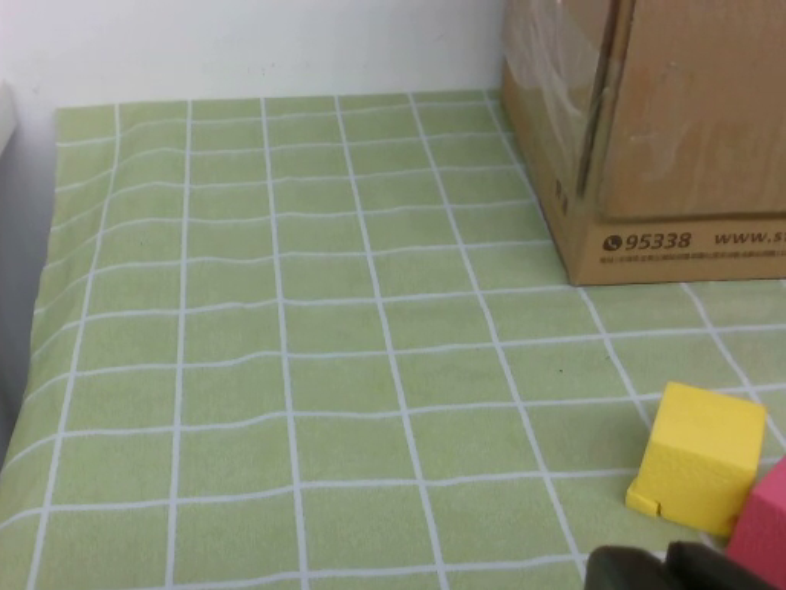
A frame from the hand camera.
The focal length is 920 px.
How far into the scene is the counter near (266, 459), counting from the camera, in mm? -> 379 mm from the camera.
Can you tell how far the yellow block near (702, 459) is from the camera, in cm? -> Depth: 32.3 cm.
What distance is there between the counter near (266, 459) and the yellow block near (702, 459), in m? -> roughly 0.163 m
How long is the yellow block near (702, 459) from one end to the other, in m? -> Approximately 0.050 m.
